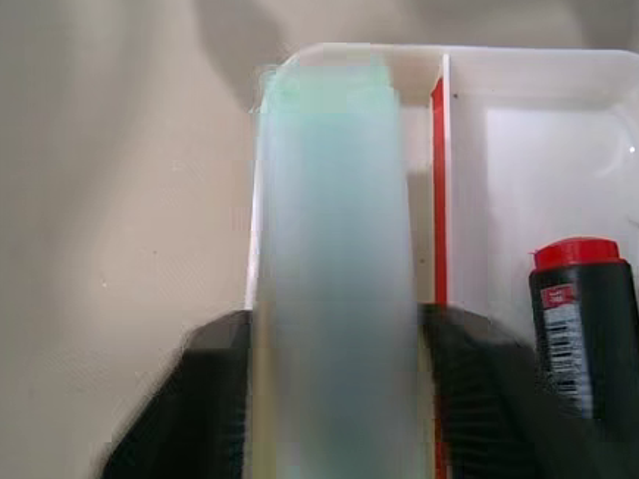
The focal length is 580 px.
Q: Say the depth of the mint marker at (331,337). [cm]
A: 9.5 cm
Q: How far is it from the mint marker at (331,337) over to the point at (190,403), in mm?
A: 31 mm
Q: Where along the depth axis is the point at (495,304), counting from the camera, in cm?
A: 13.5 cm
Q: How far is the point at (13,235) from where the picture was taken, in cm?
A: 14.2 cm
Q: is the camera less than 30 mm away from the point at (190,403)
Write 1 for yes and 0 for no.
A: 0
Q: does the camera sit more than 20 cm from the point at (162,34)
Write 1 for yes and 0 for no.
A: 0
